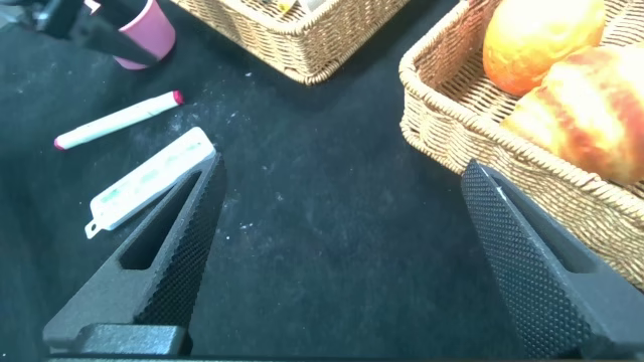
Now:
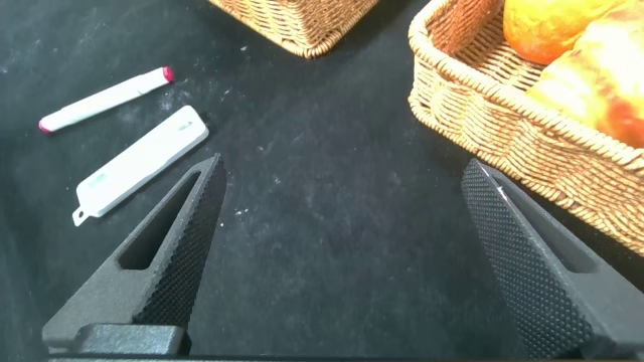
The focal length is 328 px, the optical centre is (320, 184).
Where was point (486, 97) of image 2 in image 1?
[466, 126]
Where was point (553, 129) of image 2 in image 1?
[523, 154]
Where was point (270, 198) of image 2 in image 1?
[273, 214]
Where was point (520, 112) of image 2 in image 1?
[495, 139]
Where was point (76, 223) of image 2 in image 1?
[89, 236]
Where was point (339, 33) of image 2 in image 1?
[337, 63]
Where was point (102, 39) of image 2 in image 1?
[115, 63]
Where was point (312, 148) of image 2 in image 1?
[312, 168]
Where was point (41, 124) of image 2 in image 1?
[56, 142]
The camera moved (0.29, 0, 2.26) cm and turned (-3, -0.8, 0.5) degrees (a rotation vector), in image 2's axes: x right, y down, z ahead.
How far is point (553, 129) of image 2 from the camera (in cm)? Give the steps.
In image 1: (523, 154)
Lens distortion: small
With the camera's turn undone = (523, 154) rotated by (3, 0.8, -0.5) degrees = (530, 134)
Shift in x = 530 - 553 = -23 px
Pixels from centre = 530 - 320 = 210 px
Depth = (focal length * move right - pixels from centre * move ahead) / shift = (328 * 0.29 - 210 * 2.26) / (-23) = (95.12 - 474.6) / (-23) = -379.48 / (-23) = 16.5 cm
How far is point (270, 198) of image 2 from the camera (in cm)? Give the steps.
In image 1: (273, 214)
Lens distortion: small
With the camera's turn undone = (273, 214) rotated by (3, 0.8, -0.5) degrees = (278, 197)
Shift in x = 278 - 270 = 8 px, too small to triangulate
Depth by eye ~ 25.2 cm
